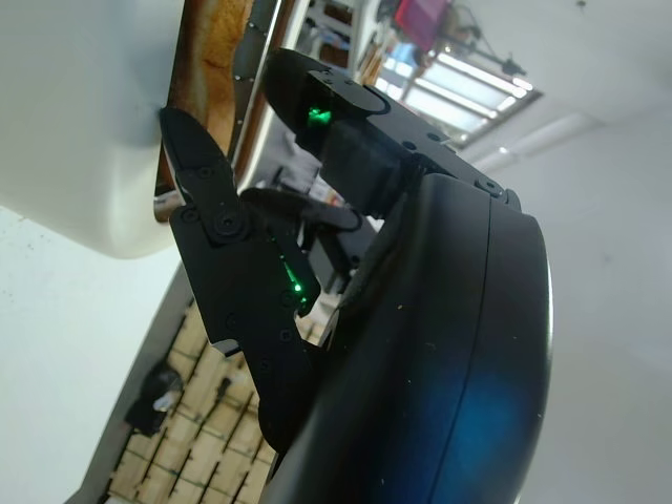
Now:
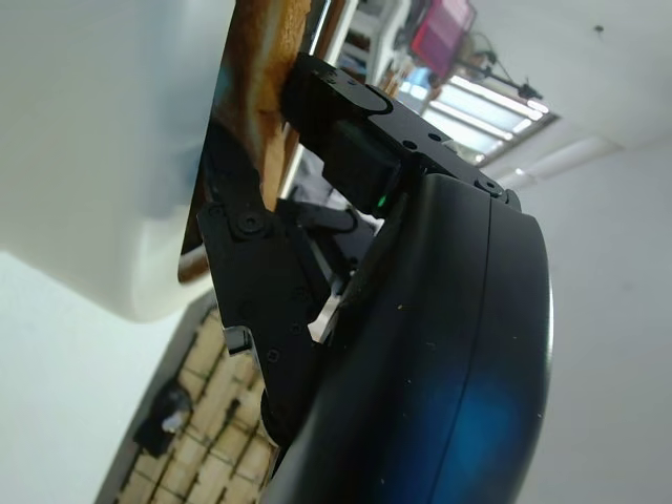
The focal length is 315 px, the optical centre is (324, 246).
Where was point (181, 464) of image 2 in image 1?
[173, 442]
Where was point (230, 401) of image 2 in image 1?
[221, 380]
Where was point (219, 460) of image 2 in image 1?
[212, 436]
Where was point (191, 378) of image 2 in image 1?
[181, 359]
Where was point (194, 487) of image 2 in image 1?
[188, 463]
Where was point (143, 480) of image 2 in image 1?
[136, 458]
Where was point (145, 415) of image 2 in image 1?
[135, 396]
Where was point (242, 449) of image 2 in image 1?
[234, 425]
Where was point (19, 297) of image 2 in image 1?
out of view
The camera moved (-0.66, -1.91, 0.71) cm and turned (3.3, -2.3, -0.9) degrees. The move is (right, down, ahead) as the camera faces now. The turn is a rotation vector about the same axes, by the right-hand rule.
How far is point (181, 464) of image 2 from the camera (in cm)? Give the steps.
In image 1: (173, 442)
Lens distortion: small
With the camera's turn undone = (173, 442) rotated by (-3.3, 2.3, 0.9) degrees = (180, 462)
Shift in y = 462 - 464 = -2 px, too small to triangulate
Depth by eye ≈ 232.9 cm
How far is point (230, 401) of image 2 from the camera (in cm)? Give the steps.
In image 1: (221, 380)
Lens distortion: small
With the camera's turn undone = (221, 380) rotated by (-3.3, 2.3, 0.9) degrees = (230, 399)
Shift in y = 399 - 401 = -2 px, too small to triangulate
Depth by eye ≈ 248.2 cm
